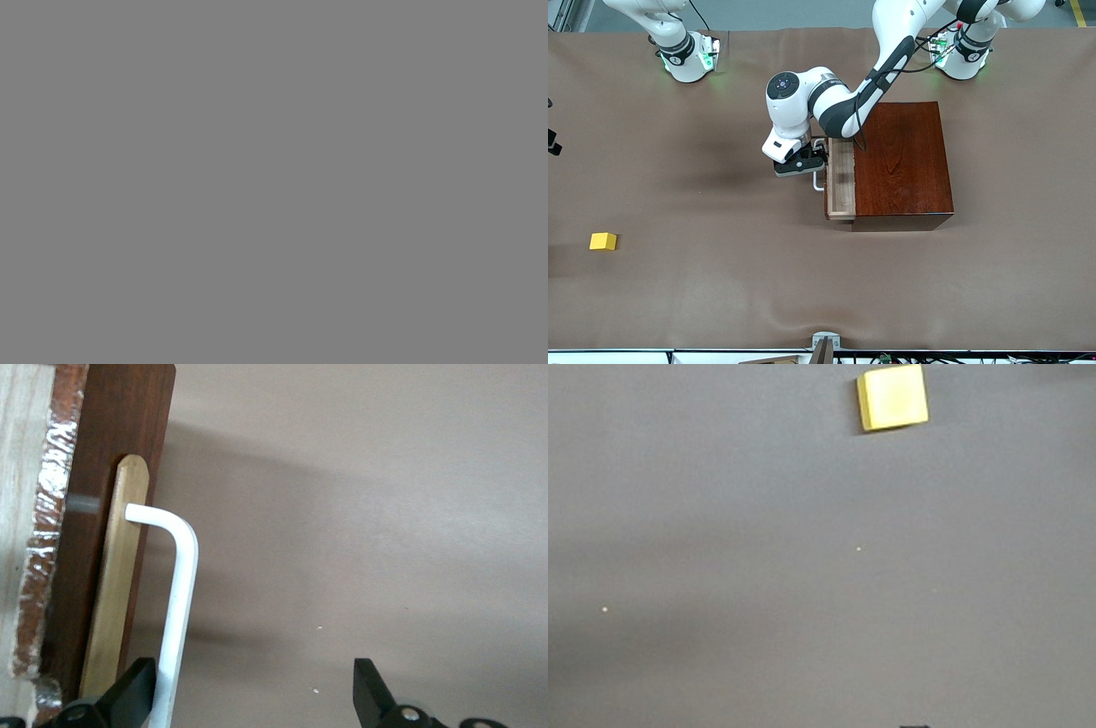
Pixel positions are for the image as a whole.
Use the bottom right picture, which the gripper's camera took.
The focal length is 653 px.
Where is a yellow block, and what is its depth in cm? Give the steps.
Location: (893, 396)
Edge pixels: (858, 403), (925, 392)
Span in the image = √((925 - 858)² + (403 - 392)²) = 68 px
True span ≈ 5.7 cm
Depth = focal length × true span / span in the image = 653 × 5.7 / 68 = 54.7 cm
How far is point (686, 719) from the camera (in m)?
0.62
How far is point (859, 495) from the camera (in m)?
0.60
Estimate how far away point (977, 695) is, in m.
0.62
